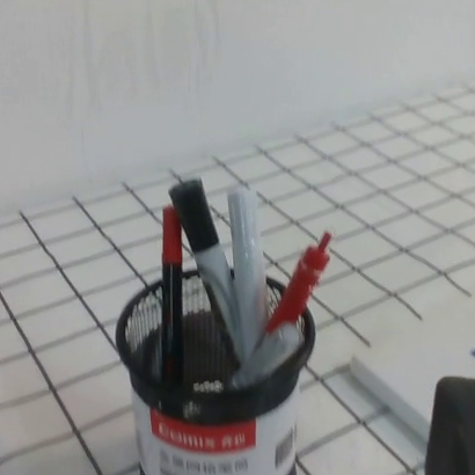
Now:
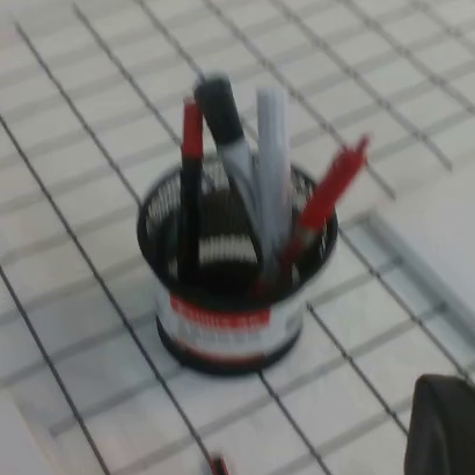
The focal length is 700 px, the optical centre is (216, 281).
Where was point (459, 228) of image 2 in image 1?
[441, 374]
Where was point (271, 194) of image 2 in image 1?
[243, 301]
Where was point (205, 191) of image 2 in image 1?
[186, 312]
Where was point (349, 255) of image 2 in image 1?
[333, 403]
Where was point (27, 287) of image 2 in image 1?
[2, 442]
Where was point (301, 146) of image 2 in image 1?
hidden
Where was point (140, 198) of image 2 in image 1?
hidden
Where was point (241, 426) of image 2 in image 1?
out of view
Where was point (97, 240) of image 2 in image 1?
[79, 394]
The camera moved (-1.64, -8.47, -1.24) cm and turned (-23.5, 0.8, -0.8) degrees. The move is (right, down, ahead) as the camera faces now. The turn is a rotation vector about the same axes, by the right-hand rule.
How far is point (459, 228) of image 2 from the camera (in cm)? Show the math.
In image 1: (441, 374)
Lens distortion: small
Corrected for the turn = (441, 374) rotated by (23.5, -0.8, 0.8) degrees = (437, 85)
Parallax in y = 85 - 228 = -143 px
Pixels from centre = 85 - 281 = -196 px
Depth = (focal length * move down - pixels from centre * move ahead) / parallax = (700 * (-8.47) - (-196) * (-1.24)) / (-143) = (-5929 - 243.04) / (-143) = -6172.04 / (-143) = 43.2 cm
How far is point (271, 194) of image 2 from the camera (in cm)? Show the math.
In image 1: (243, 301)
Lens distortion: small
Corrected for the turn = (243, 301) rotated by (23.5, -0.8, 0.8) degrees = (237, 1)
Parallax in y = 1 - 194 = -193 px
Pixels from centre = 1 - 281 = -280 px
Depth = (focal length * move down - pixels from centre * move ahead) / parallax = (700 * (-8.47) - (-280) * (-1.24)) / (-193) = (-5929 - 347.2) / (-193) = -6276.2 / (-193) = 32.5 cm
